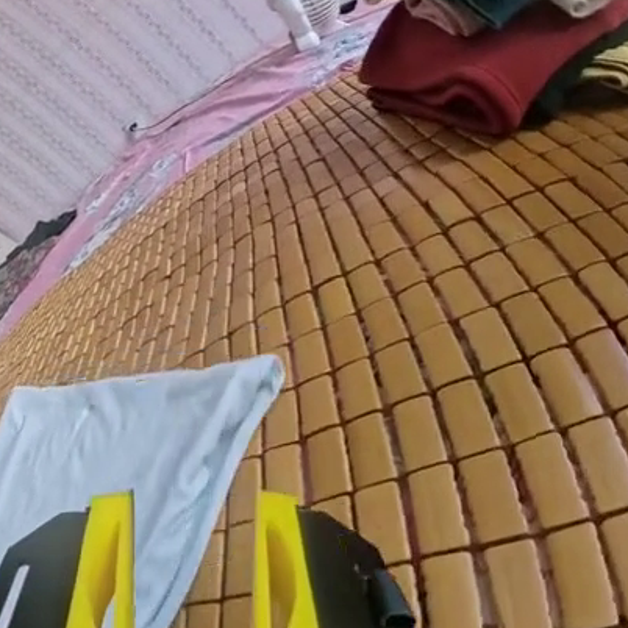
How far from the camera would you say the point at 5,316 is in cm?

approximately 114.4 centimeters

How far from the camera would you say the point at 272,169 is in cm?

approximately 58.2 centimeters

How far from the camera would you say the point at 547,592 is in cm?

approximately 13.5 centimeters

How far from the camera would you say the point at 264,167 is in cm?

approximately 60.4 centimeters

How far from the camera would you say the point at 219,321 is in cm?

approximately 37.8 centimeters

